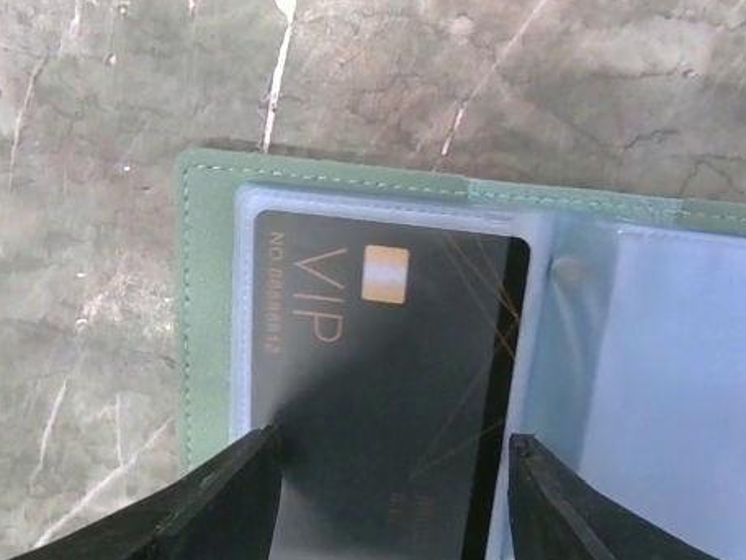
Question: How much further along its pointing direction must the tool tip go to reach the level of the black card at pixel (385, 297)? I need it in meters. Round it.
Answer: 0.02 meters

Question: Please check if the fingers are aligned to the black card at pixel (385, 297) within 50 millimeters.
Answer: Yes

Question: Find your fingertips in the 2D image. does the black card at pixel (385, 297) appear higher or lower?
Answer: Higher

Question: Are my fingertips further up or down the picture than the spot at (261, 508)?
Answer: Up

